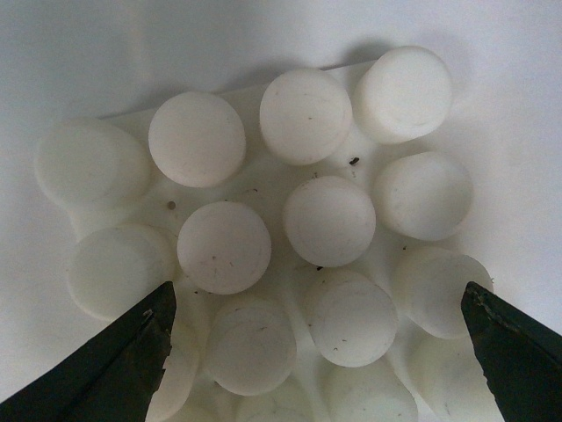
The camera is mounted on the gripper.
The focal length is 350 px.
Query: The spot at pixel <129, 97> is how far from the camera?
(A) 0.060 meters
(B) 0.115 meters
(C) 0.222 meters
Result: (B) 0.115 meters
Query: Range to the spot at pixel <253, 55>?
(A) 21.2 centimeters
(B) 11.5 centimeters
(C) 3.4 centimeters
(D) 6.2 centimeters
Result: (B) 11.5 centimeters
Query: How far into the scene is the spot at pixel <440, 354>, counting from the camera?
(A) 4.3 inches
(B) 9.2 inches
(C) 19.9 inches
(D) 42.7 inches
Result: (A) 4.3 inches
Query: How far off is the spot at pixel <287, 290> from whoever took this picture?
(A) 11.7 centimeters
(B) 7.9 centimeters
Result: (A) 11.7 centimeters
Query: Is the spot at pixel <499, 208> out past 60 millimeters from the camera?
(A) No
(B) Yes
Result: (B) Yes
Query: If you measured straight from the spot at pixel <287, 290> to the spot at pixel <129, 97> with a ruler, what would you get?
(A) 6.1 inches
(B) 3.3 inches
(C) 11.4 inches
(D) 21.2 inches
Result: (B) 3.3 inches
